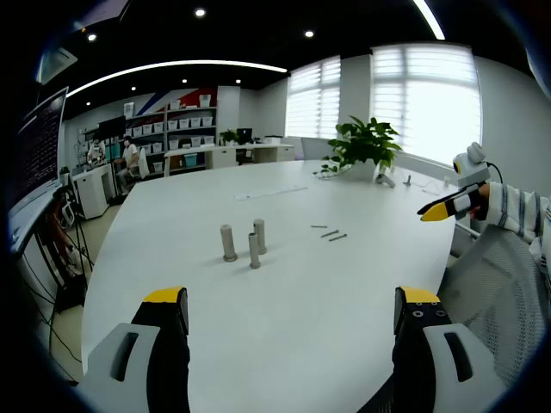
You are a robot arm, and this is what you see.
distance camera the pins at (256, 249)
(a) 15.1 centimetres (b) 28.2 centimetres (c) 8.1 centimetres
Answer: (b)
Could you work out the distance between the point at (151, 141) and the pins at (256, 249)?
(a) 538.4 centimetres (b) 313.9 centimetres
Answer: (a)
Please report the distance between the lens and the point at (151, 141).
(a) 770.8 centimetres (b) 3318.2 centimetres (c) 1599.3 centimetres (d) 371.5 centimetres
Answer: (d)
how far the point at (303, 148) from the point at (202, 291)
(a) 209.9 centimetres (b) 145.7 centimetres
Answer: (b)
